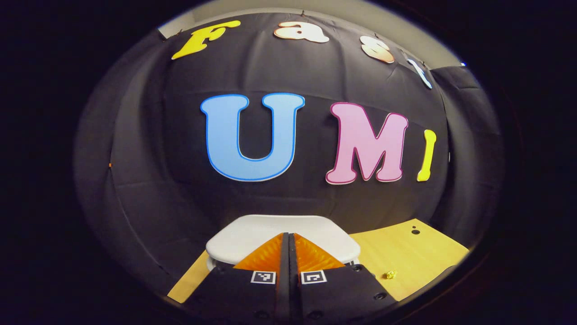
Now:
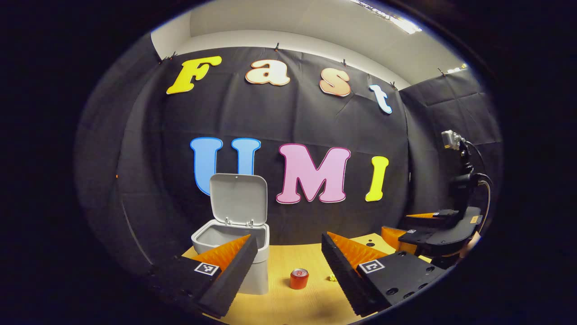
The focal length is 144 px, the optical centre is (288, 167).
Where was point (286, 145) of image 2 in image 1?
[340, 103]
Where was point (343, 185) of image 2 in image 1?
[401, 160]
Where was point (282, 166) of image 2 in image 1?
[335, 131]
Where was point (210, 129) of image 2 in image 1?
[230, 86]
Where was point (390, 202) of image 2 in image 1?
[433, 184]
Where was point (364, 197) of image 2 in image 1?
[416, 177]
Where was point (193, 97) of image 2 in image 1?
[205, 58]
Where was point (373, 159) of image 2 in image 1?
[425, 132]
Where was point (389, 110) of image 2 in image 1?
[429, 85]
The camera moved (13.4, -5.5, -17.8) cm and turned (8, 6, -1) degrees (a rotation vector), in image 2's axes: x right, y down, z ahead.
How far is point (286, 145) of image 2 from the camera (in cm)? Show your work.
Match in image 1: (340, 103)
Lens distortion: too large to triangulate
Depth ≈ 63.9 cm
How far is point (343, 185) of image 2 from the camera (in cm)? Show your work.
Match in image 1: (401, 160)
Lens distortion: too large to triangulate
Depth ≈ 70.0 cm
